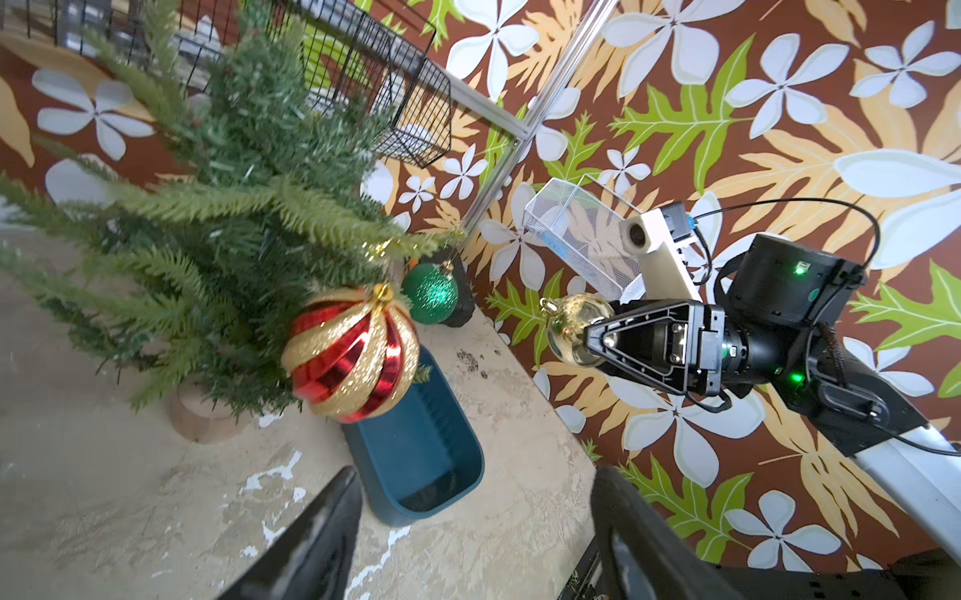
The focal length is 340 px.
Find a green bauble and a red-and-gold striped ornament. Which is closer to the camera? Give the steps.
Green bauble: at (428, 286), depth: about 31.7 cm
Red-and-gold striped ornament: at (352, 353), depth: about 17.3 cm
Compare the depths: 17.3 < 31.7
Answer: red-and-gold striped ornament
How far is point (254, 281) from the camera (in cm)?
25.3
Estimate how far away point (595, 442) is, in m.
0.79
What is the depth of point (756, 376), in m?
0.28
